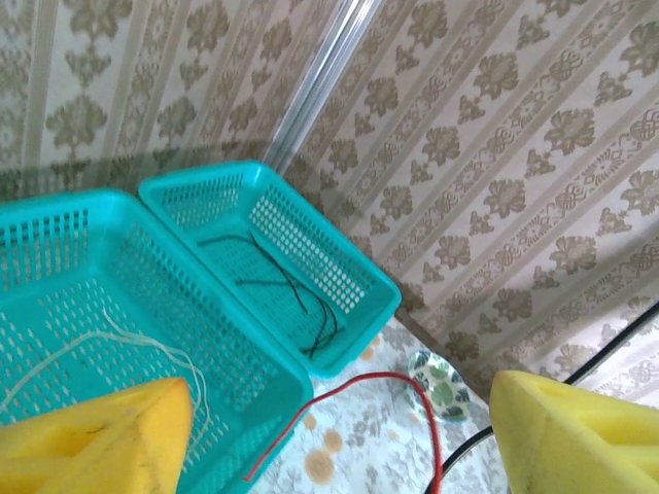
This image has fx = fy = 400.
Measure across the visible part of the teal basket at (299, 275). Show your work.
True span ≈ 35.0 cm
Opposite edges: (194, 170), (367, 343)
Span in the image = √((367 − 194)² + (343 − 170)²) = 245 px
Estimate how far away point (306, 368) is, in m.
0.444
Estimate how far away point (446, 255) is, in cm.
75.1
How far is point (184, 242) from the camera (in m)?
0.482
